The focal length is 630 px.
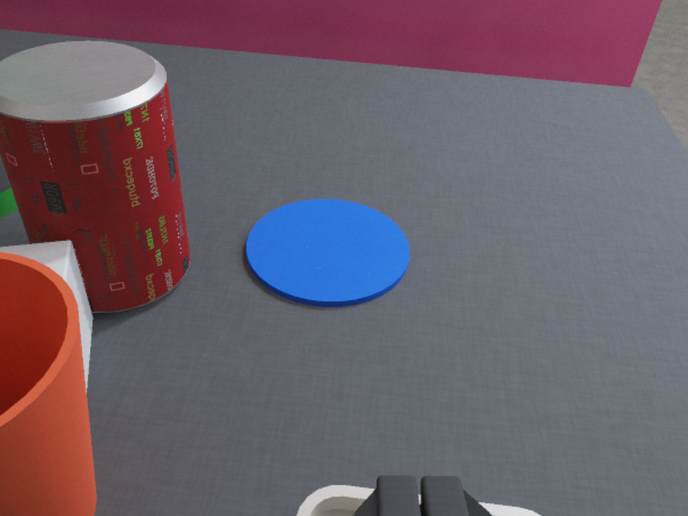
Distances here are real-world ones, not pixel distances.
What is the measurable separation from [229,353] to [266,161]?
0.565ft

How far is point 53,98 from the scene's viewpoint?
0.24m

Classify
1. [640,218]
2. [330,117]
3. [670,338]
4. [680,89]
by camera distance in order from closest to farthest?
[670,338]
[640,218]
[330,117]
[680,89]

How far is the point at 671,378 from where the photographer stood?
29.6 centimetres

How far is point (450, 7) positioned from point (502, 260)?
0.33m

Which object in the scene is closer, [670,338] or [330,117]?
[670,338]

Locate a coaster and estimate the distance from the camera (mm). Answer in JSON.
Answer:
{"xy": [328, 252], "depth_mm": 348}

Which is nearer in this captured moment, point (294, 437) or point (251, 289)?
point (294, 437)

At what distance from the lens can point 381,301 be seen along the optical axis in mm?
326

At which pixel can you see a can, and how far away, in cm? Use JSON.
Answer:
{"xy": [95, 163], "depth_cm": 25.3}

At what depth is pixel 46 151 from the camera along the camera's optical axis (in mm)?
246

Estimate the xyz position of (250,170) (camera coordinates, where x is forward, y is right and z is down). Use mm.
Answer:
(416, -62, -58)

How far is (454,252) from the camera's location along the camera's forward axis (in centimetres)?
36.1

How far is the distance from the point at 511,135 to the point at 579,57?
0.20 metres

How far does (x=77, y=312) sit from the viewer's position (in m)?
0.18

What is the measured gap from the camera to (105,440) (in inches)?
10.00

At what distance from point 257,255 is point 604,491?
0.658ft

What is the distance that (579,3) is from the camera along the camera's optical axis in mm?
580

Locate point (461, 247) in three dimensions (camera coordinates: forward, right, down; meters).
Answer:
(0.365, 0.068, -0.006)
